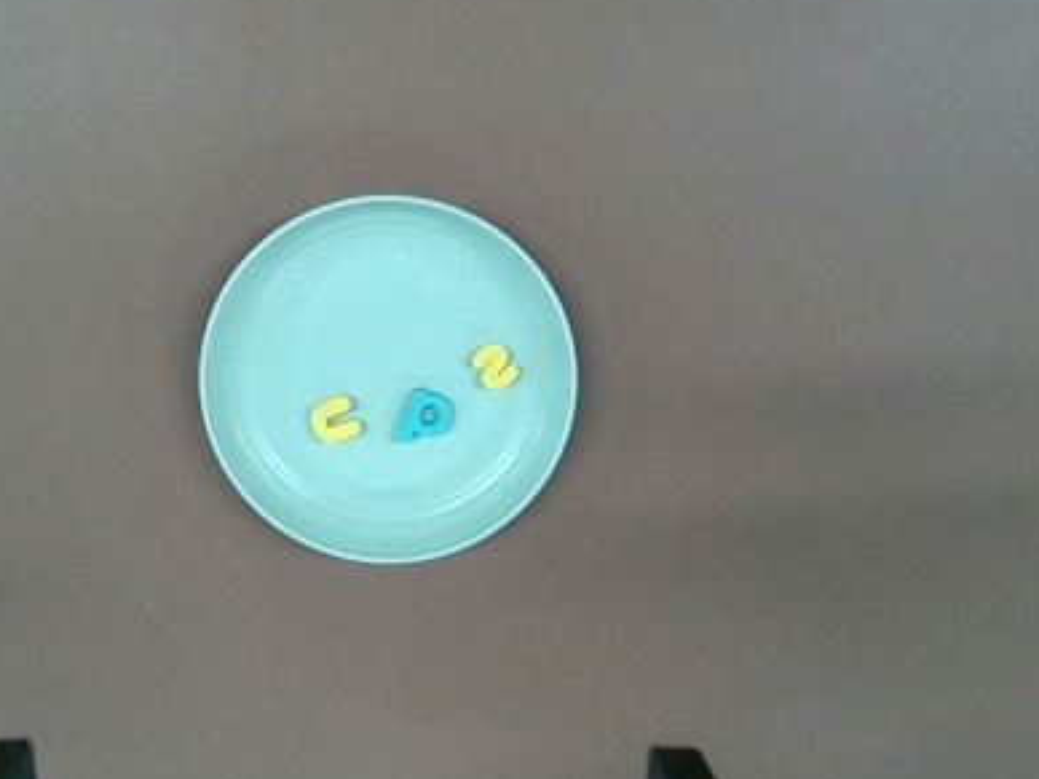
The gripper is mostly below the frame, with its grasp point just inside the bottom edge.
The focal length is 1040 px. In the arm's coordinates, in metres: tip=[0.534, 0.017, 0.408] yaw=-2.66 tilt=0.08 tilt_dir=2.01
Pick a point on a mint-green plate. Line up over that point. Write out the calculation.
Mint-green plate: at (368, 301)
Where the gripper would land: (393, 359)
Gap right in the picture ≈ -0.013 m
Gap up in the picture ≈ 0.032 m
Picture right, in the arm's axes = (cos(yaw), sin(yaw)) = (cos(-2.66), sin(-2.66)) = (-0.886, -0.463)
Picture up, in the arm's axes = (-sin(yaw), cos(yaw)) = (0.463, -0.886)
Move = gap right × picture right + gap up × picture up = -0.013 × (-0.886, -0.463) + 0.032 × (0.463, -0.886) = (0.026, -0.022) m
Target = tip + move = (0.534, 0.017) + (0.026, -0.022) = (0.560, -0.005) m
Length of the move = √(0.026² + (-0.022)²) = 0.034 m
Lined up to begin with (within 0.02 m)? 0.034 ≥ 0.02, so no
